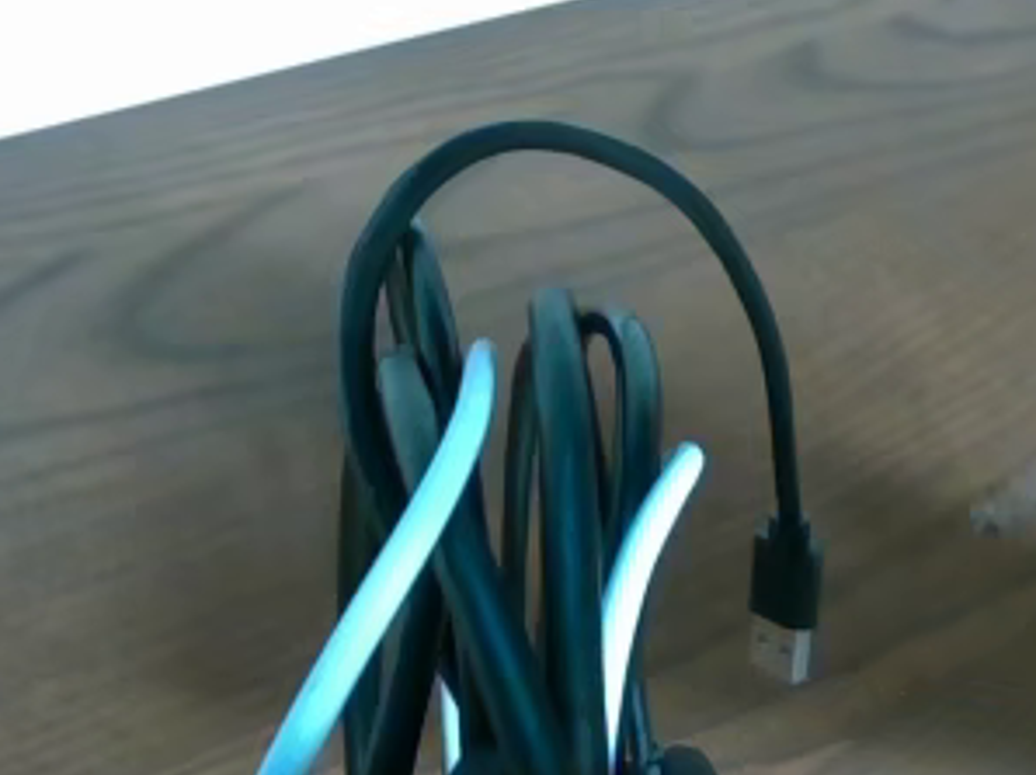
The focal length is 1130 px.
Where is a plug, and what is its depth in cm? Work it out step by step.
Position in the image: (783, 550)
Edge pixels: (787, 523), (787, 682)
Size in the image = 682 - 523 = 159 px
Physical size ~ 5.7 cm
Distance = focal length * physical size / size in the image = 1130 * 5.7 / 159 = 40.5 cm
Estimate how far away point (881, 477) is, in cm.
43.4
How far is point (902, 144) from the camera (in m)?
0.533
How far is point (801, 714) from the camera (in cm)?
37.9
